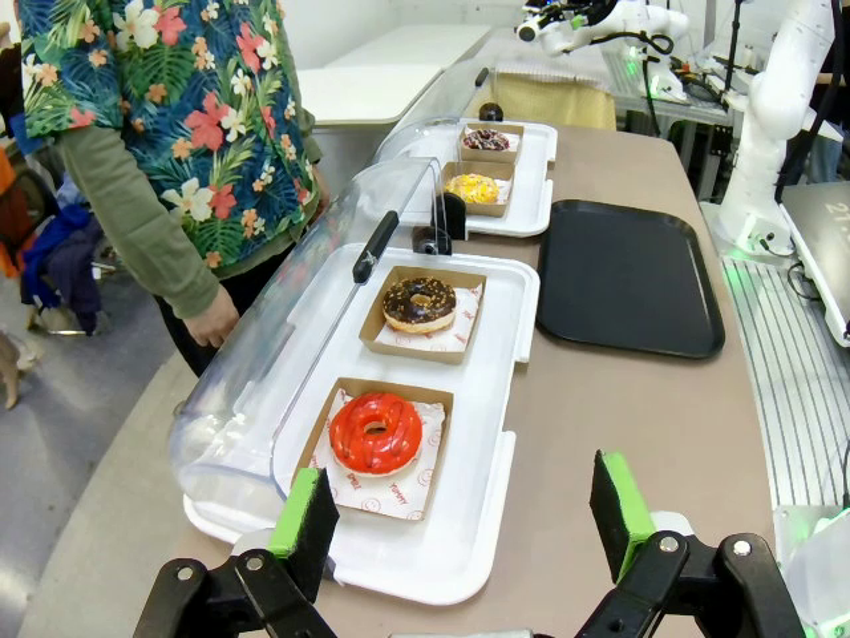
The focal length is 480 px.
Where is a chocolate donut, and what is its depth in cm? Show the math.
Position in the image: (420, 305)
Opposite edges: (383, 305), (456, 305)
Size in pixels = 456 - 383 = 73 px
Real size ≈ 9.1 cm
Depth = focal length × real size / size in pixels = 480 × 9.1 / 73 = 59.8 cm
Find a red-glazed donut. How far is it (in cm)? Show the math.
Position in the image: (376, 432)
Opposite edges: (330, 434), (421, 434)
Size in pixels = 421 - 330 = 91 px
Real size ≈ 9.1 cm
Depth = focal length × real size / size in pixels = 480 × 9.1 / 91 = 48.0 cm
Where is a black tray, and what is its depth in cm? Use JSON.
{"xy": [624, 278], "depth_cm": 65.7}
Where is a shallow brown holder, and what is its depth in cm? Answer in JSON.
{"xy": [458, 279], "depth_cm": 64.3}
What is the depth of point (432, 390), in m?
0.496
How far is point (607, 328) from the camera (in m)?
0.589
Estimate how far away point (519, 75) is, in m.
1.574
